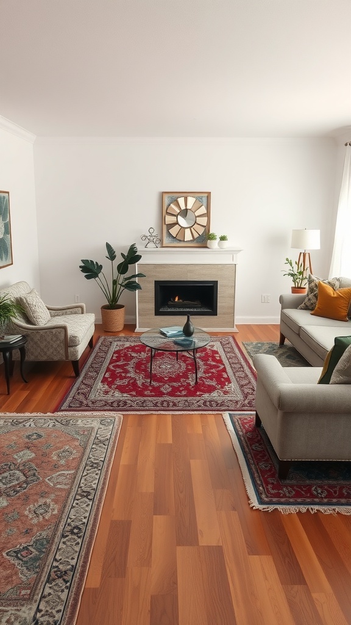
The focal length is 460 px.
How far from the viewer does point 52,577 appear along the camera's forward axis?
2.12 metres

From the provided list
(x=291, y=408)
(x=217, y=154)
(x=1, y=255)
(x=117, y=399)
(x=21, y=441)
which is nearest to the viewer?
(x=291, y=408)

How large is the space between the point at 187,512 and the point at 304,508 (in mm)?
678

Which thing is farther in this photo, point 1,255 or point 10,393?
point 1,255

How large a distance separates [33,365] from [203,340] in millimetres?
2005

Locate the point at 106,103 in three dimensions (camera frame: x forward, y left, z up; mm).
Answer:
(4273, 643, 1958)

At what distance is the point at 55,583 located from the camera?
2090mm

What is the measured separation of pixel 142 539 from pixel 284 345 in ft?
12.6

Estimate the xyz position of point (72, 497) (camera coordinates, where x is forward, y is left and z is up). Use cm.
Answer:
(271, 61, -110)

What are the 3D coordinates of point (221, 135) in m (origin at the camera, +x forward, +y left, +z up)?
(6.21, -0.63, 2.41)

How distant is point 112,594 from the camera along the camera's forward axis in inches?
80.4

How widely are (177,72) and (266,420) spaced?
2.56 metres

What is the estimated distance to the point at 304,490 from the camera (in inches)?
111

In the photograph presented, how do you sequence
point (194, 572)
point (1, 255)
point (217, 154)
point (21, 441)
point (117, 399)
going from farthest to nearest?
point (217, 154) → point (1, 255) → point (117, 399) → point (21, 441) → point (194, 572)

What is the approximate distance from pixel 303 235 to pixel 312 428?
12.8 ft

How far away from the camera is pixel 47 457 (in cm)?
314

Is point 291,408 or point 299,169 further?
point 299,169

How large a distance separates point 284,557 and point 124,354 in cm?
335

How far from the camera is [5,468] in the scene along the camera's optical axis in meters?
3.01

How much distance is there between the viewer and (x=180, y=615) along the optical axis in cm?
193

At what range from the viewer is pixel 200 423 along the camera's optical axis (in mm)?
3715

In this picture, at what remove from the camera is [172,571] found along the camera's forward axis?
85.6 inches

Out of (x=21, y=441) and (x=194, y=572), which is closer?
(x=194, y=572)
